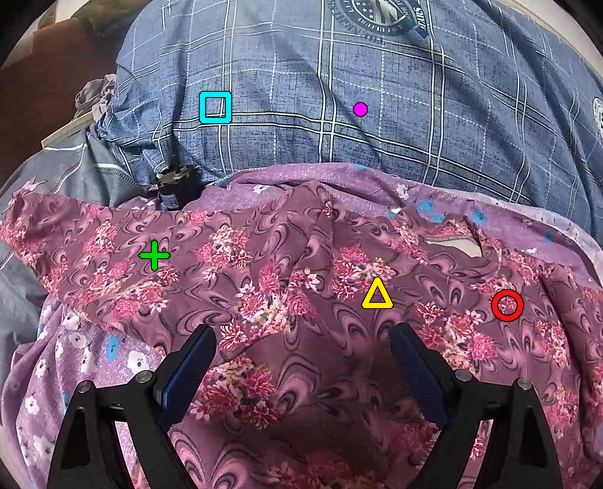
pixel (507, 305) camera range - 138 mm
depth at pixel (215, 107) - 224 mm
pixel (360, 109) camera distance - 205 mm
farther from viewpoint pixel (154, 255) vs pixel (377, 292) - Pixel (154, 255)
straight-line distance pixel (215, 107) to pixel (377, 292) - 245 mm
